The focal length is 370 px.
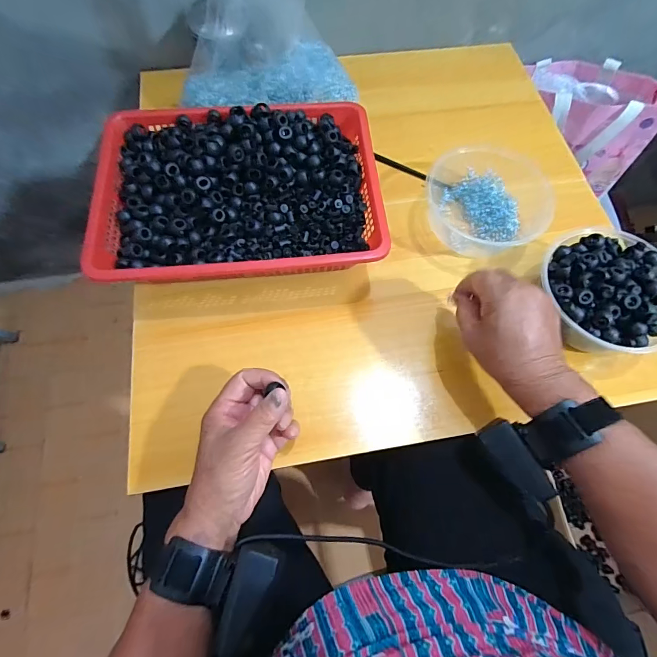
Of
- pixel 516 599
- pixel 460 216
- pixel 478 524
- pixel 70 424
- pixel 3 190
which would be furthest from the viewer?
pixel 70 424

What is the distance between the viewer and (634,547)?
0.25m

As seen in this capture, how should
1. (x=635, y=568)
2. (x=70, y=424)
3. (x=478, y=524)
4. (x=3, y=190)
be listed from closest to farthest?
(x=635, y=568)
(x=478, y=524)
(x=3, y=190)
(x=70, y=424)

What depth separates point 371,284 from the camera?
439mm

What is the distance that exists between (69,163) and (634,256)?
0.87 metres

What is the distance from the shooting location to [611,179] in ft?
2.27

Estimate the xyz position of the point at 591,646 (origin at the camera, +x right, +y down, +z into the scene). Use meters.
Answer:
(0.202, 0.244, 0.287)

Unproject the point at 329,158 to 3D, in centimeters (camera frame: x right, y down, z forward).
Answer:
(0.2, -19.3, 42.6)

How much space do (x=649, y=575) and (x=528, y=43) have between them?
0.76 meters

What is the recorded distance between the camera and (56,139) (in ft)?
2.16

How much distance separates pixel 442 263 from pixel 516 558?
307mm

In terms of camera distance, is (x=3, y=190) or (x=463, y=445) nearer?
(x=463, y=445)

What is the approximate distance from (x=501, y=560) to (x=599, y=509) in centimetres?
10.3

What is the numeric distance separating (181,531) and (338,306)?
26.3 centimetres

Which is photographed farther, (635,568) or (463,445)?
(463,445)

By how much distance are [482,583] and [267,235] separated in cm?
38.4

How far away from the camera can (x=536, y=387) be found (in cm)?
30.0

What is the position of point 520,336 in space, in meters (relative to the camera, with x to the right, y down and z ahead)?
(0.157, 0.007, 0.306)

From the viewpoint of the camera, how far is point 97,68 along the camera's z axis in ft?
1.98

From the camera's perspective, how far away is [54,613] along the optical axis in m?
0.71

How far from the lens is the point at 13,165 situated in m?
0.68

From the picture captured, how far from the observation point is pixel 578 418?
280 mm

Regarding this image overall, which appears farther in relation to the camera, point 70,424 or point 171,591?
point 70,424
